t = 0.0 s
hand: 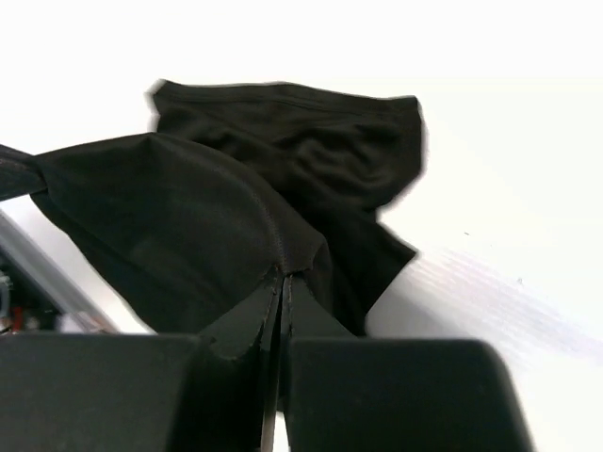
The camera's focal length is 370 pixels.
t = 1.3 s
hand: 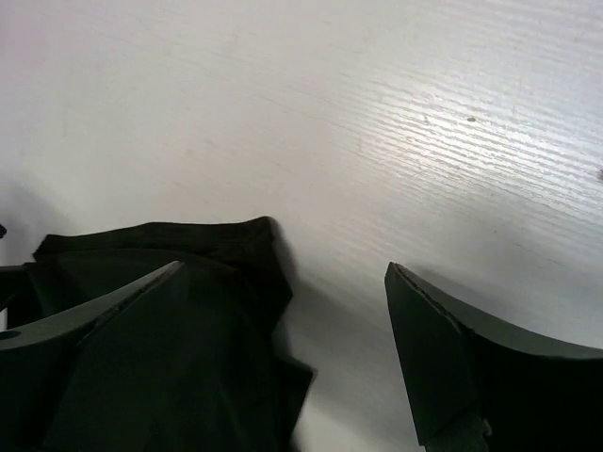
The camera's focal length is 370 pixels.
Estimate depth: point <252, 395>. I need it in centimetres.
19.6 cm
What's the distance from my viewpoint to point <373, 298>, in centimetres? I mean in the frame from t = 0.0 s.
24.5 cm
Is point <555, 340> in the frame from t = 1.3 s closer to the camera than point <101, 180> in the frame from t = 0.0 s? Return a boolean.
True
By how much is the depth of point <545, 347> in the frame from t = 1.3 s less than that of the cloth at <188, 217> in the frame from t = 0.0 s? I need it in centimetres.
14.7 cm
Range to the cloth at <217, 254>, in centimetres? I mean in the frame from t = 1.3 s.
21.3 cm
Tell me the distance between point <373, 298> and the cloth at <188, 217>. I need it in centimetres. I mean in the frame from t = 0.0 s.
12.9 cm
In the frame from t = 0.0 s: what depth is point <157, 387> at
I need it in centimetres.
3.1 cm
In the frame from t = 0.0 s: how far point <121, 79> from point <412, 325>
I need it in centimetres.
34.6 cm
